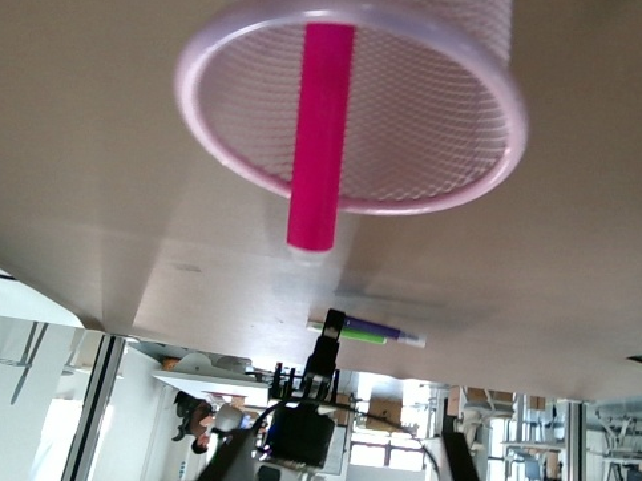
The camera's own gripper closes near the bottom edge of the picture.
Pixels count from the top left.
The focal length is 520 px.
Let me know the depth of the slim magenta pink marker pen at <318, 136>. 13.6 centimetres
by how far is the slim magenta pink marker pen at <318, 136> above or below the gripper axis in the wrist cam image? up: 9.8 centimetres
